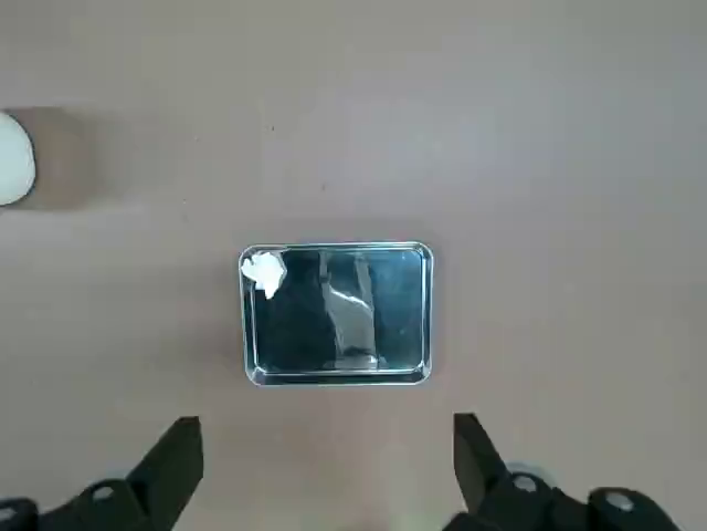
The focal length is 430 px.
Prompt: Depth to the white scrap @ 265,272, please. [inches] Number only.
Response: 23.5

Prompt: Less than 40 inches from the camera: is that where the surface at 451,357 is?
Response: Yes.

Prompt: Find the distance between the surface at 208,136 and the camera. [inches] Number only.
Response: 22.5

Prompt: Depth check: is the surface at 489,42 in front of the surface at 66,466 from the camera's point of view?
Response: Yes.

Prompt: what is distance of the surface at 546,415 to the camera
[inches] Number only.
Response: 24.9

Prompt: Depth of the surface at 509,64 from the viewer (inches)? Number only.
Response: 21.8

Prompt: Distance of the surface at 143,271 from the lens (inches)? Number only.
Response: 23.7

